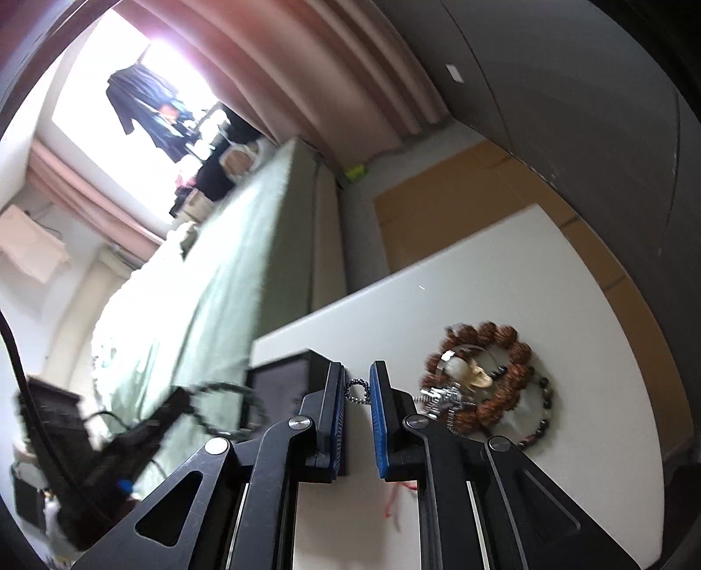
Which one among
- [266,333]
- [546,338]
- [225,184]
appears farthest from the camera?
[225,184]

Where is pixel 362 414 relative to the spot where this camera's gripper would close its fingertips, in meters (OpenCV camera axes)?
(0.007, 0.070, 0.113)

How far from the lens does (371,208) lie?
124.2cm

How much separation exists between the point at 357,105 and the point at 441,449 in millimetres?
1508

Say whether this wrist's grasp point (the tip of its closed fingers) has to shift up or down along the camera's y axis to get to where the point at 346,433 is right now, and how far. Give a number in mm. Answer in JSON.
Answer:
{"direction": "down", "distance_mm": 91}

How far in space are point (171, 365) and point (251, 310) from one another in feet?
1.33

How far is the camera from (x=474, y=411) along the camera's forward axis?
0.549 feet

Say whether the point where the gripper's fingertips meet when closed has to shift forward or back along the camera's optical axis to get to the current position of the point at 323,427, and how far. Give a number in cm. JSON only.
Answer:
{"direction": "back", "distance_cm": 5.1}

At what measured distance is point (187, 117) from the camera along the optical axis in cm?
146.8

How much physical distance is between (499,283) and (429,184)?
3.308 ft

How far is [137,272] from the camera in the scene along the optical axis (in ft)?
3.95

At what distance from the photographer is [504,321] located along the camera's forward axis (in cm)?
20.3

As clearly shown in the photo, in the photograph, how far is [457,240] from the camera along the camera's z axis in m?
0.84

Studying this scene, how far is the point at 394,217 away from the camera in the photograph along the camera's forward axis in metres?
1.10

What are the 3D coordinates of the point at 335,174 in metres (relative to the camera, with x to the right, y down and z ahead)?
(-0.115, -0.775, 1.520)

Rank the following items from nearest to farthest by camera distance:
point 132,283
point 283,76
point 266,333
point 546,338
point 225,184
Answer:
1. point 546,338
2. point 266,333
3. point 283,76
4. point 132,283
5. point 225,184

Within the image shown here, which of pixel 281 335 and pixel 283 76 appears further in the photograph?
pixel 283 76

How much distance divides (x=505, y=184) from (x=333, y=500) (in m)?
1.04

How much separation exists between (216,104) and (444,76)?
4.297 ft

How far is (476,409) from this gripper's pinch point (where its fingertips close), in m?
0.10

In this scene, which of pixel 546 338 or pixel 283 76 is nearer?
pixel 546 338

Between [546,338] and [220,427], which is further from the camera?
[220,427]

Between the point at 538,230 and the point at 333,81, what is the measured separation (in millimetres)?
1352

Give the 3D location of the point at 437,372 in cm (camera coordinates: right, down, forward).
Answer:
(6.5, 5.6, 20.1)

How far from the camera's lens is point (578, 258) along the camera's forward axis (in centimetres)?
17.6

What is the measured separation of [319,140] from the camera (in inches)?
52.61

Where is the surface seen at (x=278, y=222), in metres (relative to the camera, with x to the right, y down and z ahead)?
(-0.210, -0.221, 0.706)
